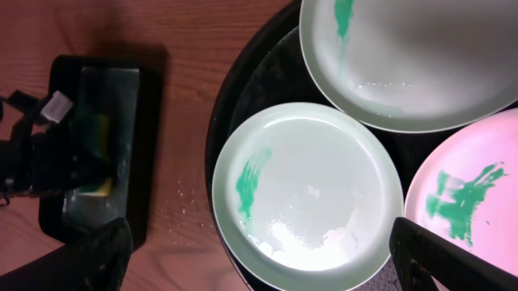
### Sideways move to line up with the round tray at pixel x=231, y=97, please.
29mm to the left.

### How far ahead of the fingertips, along the gripper's axis, is the round tray at pixel x=231, y=97?
210mm.

